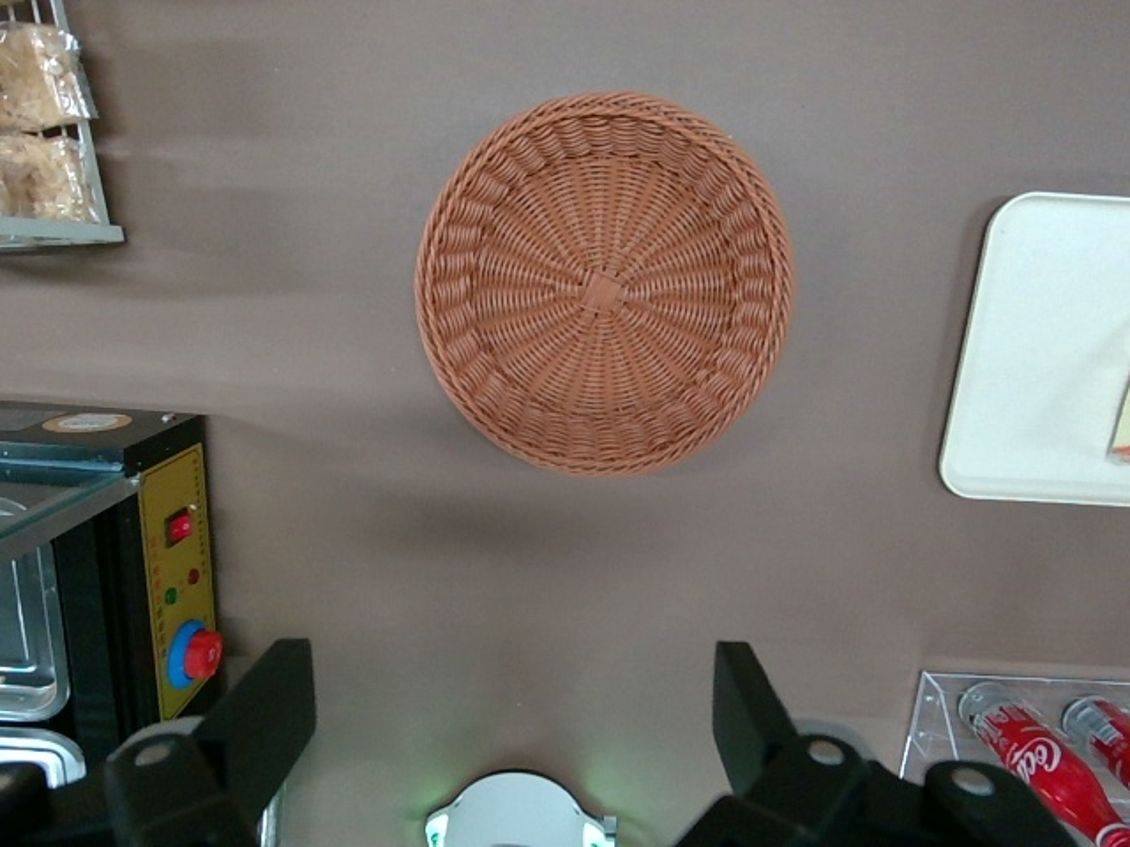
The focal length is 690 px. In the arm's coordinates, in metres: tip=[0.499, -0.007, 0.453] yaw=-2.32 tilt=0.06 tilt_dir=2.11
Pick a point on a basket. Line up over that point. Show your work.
Basket: at (604, 284)
Going straight down, the gripper lands at: (561, 379)
Gap right in the image ≈ 0.038 m
Gap up in the image ≈ 0.079 m
Image right, in the arm's axes = (cos(yaw), sin(yaw)) = (cos(-2.32), sin(-2.32)) = (-0.681, -0.732)
Image up, in the arm's axes = (-sin(yaw), cos(yaw)) = (0.732, -0.681)
Move = gap right · image right + gap up · image up = 0.038 · (-0.681, -0.732) + 0.079 · (0.732, -0.681) = (0.032, -0.082) m
New position = tip + move = (0.499, -0.007) + (0.032, -0.082) = (0.531, -0.089) m
Distance to move = √(0.032² + (-0.082)²) = 0.088 m
Lined up to begin with (within 0.02 m)? 0.088 ≥ 0.02, so no
